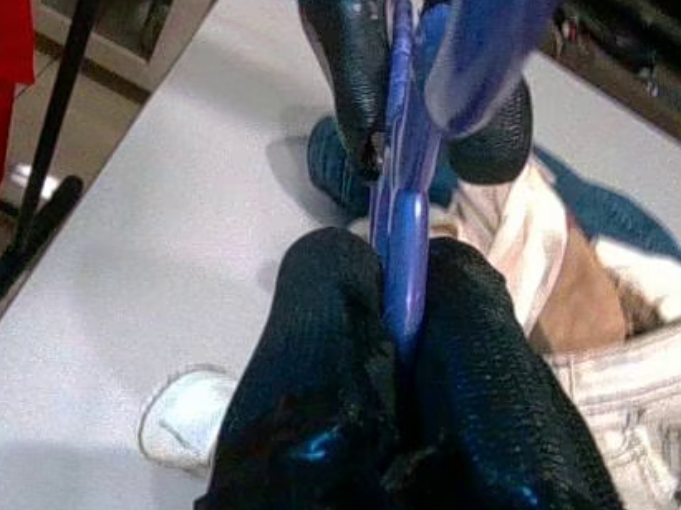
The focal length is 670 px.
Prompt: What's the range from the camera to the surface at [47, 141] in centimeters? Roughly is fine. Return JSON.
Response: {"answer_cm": 90}

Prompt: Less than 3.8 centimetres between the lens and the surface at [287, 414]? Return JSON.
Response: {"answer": false}

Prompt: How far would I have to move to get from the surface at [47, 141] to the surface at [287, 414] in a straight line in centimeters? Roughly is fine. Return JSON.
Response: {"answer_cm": 94}

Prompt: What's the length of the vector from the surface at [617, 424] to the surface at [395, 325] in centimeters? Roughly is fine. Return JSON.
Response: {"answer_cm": 32}

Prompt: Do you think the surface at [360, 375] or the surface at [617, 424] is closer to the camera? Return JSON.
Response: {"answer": "surface at [360, 375]"}

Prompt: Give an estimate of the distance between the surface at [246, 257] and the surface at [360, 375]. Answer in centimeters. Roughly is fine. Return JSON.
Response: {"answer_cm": 33}

